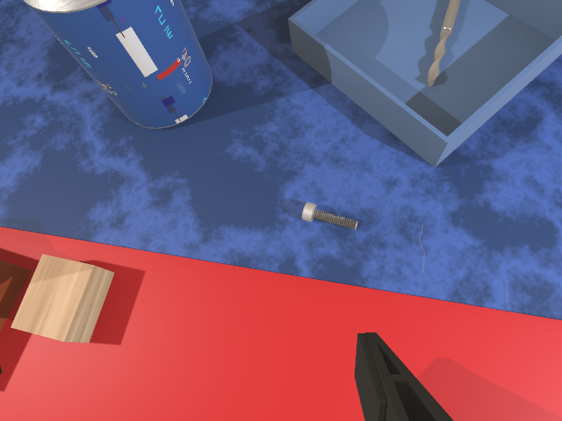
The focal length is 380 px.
Is the block at pixel column 63, row 300 left or right of the robot hand?
Going by the photo, left.
Which is closer to the hand's fingertips, the bolt at pixel column 326, row 217 or the drill bit at pixel column 443, row 37?
Closest is the bolt.
Give me the side offset to the can at pixel column 134, row 54, measured from the fingertips.
About 52 mm to the left.
